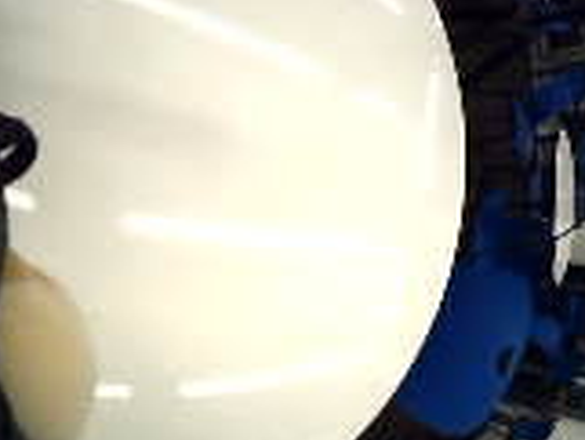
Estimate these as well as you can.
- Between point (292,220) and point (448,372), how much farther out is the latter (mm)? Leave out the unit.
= 324
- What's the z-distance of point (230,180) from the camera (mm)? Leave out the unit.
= 216
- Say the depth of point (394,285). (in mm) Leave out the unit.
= 334
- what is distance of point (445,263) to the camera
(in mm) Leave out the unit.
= 404
